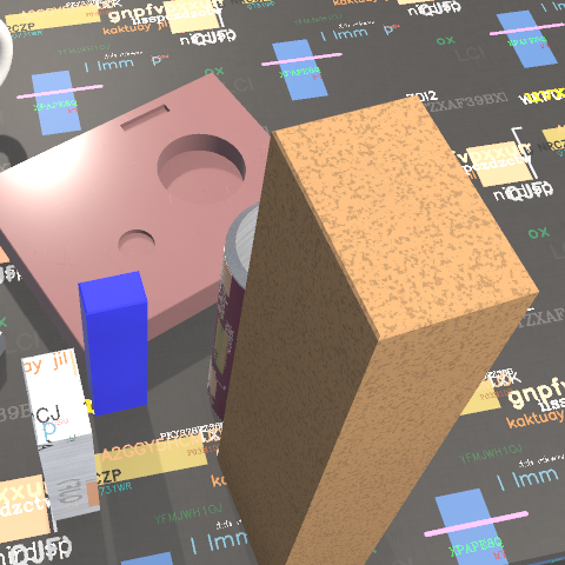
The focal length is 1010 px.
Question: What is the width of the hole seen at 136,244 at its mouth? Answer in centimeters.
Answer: 1.9 cm

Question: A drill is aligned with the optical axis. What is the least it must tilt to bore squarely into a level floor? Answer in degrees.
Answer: 33 deg

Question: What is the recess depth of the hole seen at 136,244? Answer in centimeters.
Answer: 0.3 cm

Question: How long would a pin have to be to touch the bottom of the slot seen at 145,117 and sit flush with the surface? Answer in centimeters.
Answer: 0.3 cm

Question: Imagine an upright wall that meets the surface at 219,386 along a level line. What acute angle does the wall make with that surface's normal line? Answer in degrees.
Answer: 90 deg

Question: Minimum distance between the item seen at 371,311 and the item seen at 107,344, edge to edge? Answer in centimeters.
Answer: 4.5 cm

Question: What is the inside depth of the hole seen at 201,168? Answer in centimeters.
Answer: 1.5 cm

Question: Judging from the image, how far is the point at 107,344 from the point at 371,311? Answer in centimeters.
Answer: 20.5 cm

